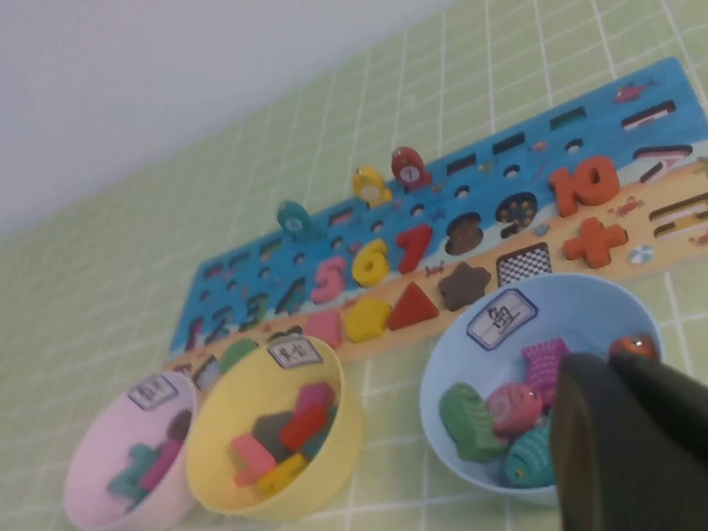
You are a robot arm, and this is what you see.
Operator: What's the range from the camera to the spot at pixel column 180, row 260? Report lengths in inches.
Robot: 27.4 in
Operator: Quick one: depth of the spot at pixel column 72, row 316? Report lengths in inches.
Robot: 30.3 in
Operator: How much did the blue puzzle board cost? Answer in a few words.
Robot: Can't tell from the photo.
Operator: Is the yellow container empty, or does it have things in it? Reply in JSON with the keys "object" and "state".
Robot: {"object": "yellow container", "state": "has things in it"}
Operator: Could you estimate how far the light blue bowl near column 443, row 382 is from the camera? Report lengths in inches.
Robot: 13.9 in
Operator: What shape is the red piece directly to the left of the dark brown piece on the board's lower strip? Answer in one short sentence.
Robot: It is a triangle.
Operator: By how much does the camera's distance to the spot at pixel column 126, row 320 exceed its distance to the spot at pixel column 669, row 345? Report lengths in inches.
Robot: 14.1 in
